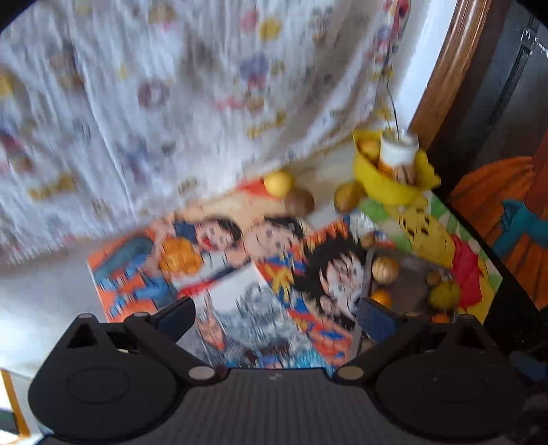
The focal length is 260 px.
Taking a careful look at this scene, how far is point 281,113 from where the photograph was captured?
13.19 inches

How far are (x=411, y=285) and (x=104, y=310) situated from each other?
0.511m

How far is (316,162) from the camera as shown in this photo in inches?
21.87

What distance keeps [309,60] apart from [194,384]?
1.174ft

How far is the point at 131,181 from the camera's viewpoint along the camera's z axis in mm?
276

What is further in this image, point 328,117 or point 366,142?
point 366,142

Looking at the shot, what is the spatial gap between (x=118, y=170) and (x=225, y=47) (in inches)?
7.34

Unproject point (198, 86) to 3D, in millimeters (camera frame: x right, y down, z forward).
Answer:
(-85, -166, 234)

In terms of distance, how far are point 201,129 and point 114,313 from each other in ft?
0.920

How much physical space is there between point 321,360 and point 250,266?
0.176m

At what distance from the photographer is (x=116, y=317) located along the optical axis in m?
0.298

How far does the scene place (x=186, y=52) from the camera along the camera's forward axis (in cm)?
19.6

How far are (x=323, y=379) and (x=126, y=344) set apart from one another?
0.245 feet

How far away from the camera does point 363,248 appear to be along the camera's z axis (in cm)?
44.9

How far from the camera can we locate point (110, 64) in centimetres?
16.2

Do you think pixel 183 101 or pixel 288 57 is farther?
pixel 288 57

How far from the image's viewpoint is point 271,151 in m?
0.407

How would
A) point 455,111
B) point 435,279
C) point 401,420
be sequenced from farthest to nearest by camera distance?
1. point 455,111
2. point 435,279
3. point 401,420

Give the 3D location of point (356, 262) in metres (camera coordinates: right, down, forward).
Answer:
(0.140, 0.044, 0.430)

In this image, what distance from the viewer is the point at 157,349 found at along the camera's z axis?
6.9 centimetres

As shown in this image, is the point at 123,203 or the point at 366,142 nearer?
the point at 123,203

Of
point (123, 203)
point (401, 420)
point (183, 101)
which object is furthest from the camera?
point (123, 203)

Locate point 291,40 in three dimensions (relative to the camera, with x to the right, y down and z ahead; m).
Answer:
(0.019, -0.239, 0.240)
